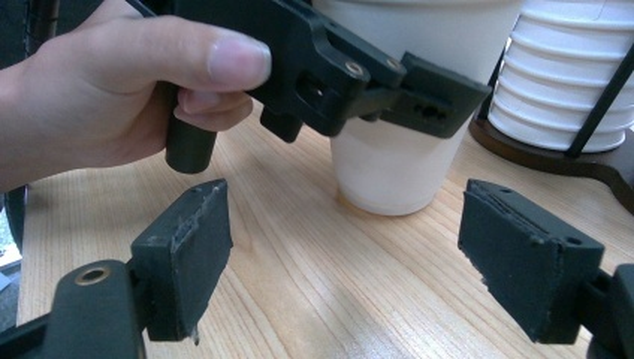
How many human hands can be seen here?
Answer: Just one.
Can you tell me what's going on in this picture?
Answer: A person's hand holds a black device by its handle over a light wood-grain table with white cups on it, while two dark gripper jaws reach in from the lower left and right.
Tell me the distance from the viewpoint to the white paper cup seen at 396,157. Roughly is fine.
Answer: Maybe 0.15 m.
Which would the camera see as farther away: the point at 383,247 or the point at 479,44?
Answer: I'd go with the point at 383,247.
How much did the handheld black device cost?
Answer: The photo can't show its price.
